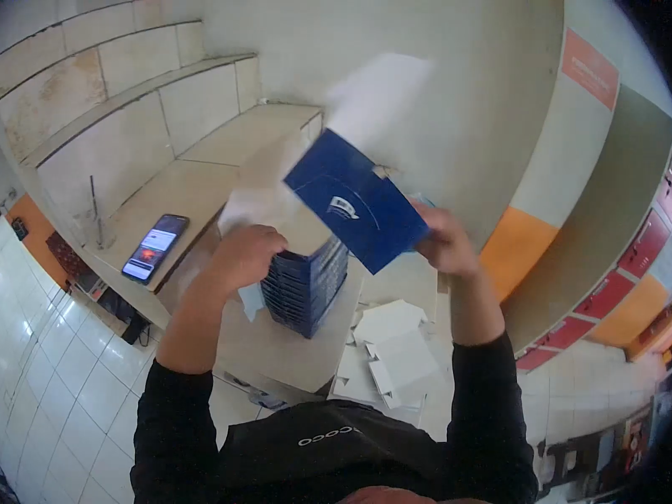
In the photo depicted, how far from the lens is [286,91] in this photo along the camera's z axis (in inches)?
36.37

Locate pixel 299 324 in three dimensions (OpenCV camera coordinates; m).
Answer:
(-0.074, 0.151, 0.520)

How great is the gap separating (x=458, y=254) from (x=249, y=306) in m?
0.39

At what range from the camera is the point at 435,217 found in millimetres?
271

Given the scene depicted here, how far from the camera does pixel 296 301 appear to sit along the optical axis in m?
0.47

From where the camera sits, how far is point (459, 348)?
13.75 inches

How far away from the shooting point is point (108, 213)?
0.44 metres

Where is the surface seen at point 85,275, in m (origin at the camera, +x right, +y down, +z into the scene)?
(-1.760, 0.175, 1.177)

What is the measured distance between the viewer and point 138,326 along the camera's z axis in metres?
1.18

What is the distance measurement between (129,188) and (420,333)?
996 millimetres

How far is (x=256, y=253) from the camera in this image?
31.8 cm

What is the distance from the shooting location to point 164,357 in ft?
0.88

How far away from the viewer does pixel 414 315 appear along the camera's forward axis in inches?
34.16

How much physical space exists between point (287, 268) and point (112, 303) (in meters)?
1.61

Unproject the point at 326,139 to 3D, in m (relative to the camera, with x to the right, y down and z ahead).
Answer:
(-0.006, -0.087, 0.188)
